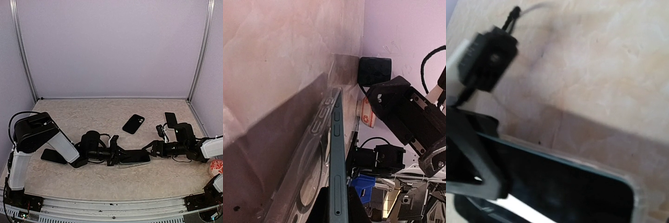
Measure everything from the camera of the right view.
The distance of pixel (551, 88) from the case near (636, 195) is about 15 cm.
Relative to the camera, the case near (636, 195) sits at a depth of 10 cm.
Pixel (458, 101) appears at a camera distance of 21 cm.
For pixel (551, 88) versus pixel (551, 181), the deeper object is pixel (551, 88).
The distance from the camera to pixel (668, 152) is 13 cm.
The z-distance from the camera to pixel (491, 87) is 20 cm.
Along the camera's viewing axis, pixel (588, 48) is 20 cm out.
The estimated depth of pixel (582, 83) from the camera is 20 cm.
